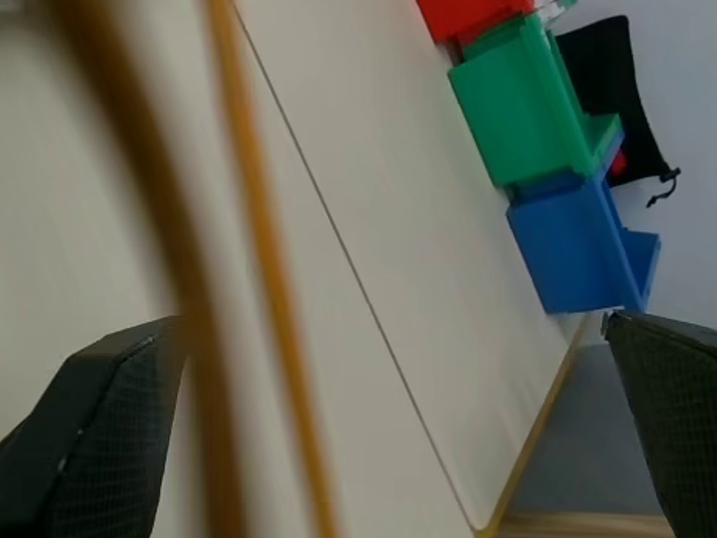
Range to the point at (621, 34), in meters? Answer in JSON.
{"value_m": 0.570}
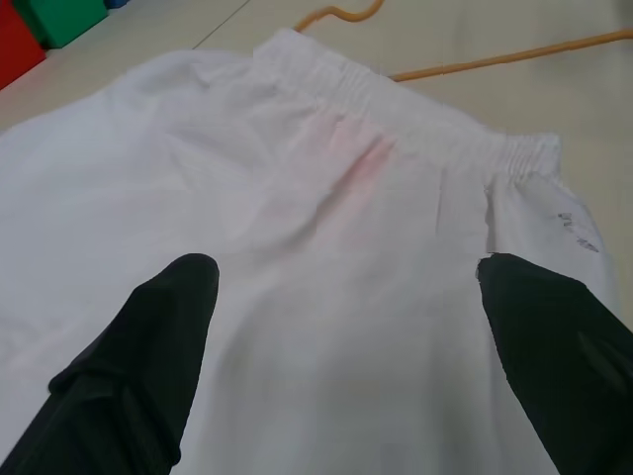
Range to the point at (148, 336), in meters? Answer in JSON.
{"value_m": 0.065}
